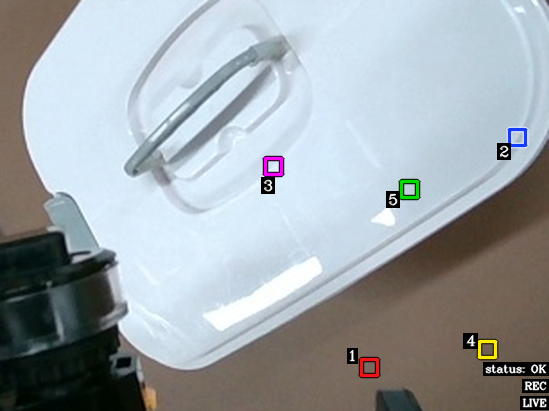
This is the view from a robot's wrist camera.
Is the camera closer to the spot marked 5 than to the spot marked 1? Yes
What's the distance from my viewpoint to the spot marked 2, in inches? 11.6 in
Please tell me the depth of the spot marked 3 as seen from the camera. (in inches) 14.4 in
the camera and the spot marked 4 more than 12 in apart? Yes
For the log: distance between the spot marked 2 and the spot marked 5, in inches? 2.1 in
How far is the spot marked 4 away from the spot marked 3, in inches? 8.5 in
